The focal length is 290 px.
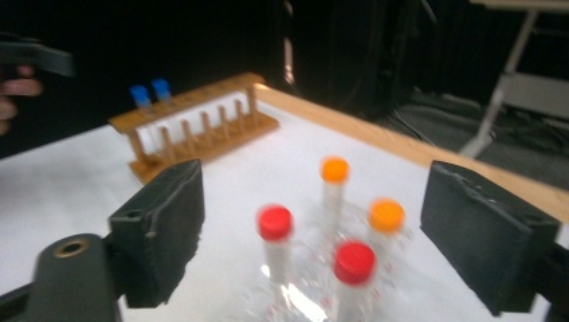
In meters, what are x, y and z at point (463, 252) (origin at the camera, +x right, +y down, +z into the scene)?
(0.048, 0.024, 0.077)

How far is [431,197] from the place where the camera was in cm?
9.0

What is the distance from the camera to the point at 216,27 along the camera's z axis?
1343 mm

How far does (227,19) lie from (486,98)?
5.575 feet

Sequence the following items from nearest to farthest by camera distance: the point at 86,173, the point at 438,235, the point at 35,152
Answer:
the point at 438,235 < the point at 86,173 < the point at 35,152

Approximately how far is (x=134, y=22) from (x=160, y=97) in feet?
2.726

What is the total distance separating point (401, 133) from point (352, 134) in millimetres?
1300

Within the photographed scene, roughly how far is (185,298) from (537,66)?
2.003m

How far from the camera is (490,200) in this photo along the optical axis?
0.069 meters

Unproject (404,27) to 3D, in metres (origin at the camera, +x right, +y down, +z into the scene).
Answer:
(0.584, -0.644, 1.404)

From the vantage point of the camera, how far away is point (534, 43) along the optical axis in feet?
4.863

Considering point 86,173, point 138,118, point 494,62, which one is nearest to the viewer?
point 138,118

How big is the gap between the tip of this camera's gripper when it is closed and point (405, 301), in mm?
210

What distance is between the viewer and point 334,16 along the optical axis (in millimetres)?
1391

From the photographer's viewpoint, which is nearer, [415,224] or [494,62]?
[415,224]

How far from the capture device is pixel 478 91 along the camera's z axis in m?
1.911

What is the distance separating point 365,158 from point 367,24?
1.146 m

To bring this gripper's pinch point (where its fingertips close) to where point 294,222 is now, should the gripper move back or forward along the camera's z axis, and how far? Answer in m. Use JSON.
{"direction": "forward", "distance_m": 0.224}

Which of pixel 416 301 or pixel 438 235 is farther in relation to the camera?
pixel 416 301

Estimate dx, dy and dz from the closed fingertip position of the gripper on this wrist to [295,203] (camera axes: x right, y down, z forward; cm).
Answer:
(0.6, 4.7, 25.1)

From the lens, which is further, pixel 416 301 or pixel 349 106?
pixel 349 106

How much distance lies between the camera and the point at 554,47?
1452 millimetres

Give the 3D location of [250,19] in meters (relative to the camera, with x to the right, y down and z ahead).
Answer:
(-0.173, -0.727, 1.498)

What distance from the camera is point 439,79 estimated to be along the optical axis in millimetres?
1988

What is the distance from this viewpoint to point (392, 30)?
65.77 inches

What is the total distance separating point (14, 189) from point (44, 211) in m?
0.088

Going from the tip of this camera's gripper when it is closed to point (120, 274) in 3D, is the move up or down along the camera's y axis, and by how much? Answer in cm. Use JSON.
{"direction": "down", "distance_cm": 1.9}
